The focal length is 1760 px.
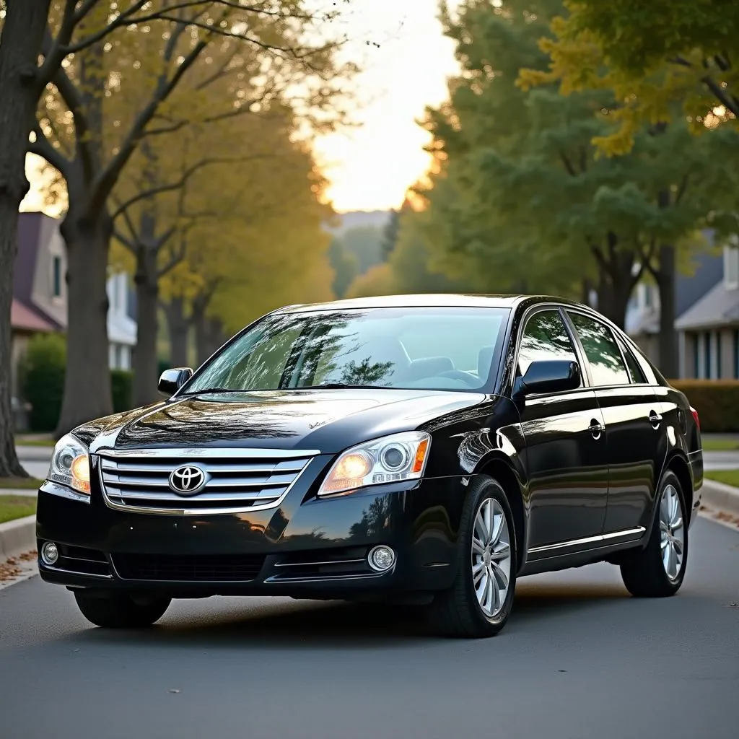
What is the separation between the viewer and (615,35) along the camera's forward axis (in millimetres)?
21188

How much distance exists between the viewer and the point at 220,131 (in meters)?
37.2

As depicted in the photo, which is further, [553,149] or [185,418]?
[553,149]

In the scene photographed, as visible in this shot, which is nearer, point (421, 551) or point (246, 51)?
point (421, 551)

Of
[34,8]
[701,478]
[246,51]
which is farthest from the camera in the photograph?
[246,51]

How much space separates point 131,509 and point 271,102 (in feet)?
83.3

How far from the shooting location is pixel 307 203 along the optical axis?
46594mm

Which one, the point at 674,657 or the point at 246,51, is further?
the point at 246,51

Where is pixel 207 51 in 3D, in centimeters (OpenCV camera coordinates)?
(-395, -775, 4278)

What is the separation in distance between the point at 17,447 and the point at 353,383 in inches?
928

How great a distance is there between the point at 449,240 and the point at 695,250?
39.5 feet

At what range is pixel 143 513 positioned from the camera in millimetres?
7988

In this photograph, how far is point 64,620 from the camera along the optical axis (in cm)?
942

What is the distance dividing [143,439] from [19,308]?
40.3m

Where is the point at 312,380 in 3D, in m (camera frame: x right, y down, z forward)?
(-0.30, 0.06, 9.23)

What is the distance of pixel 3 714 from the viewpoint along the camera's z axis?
6434 mm

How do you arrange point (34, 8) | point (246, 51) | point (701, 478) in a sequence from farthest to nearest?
point (246, 51), point (34, 8), point (701, 478)

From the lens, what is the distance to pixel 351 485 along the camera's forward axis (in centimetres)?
784

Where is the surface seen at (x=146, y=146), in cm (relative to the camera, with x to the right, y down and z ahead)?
(-482, -482, 3803)

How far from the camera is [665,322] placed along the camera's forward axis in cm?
3994

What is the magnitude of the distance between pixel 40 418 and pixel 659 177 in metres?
16.9

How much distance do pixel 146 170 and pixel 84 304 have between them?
392 inches

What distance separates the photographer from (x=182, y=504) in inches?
311
